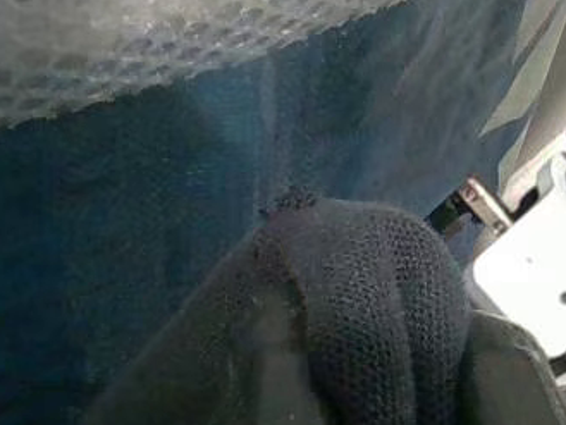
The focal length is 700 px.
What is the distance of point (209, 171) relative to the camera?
10.29 inches

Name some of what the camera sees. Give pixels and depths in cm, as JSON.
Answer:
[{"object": "black garment", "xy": [343, 408], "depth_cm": 7.0}]

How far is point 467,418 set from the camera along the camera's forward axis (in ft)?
0.23

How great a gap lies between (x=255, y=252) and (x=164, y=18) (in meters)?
0.11

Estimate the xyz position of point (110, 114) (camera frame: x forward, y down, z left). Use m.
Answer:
(0.205, -0.028, 0.049)

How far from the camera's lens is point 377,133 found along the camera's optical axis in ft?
1.09

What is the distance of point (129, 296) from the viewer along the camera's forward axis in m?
0.28

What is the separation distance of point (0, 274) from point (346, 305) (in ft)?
0.59

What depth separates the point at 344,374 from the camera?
71mm

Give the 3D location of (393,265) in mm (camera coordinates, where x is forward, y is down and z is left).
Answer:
(79, 6, -13)

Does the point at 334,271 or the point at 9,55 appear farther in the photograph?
the point at 9,55

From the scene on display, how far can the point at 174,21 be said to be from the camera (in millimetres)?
187

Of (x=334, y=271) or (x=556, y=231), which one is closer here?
(x=334, y=271)

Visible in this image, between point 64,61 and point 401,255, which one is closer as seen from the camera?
point 401,255

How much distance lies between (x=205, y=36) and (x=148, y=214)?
7.7 centimetres

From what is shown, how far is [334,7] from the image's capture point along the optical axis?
0.23 metres

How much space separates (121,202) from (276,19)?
0.262 feet

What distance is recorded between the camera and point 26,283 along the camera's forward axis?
0.781ft
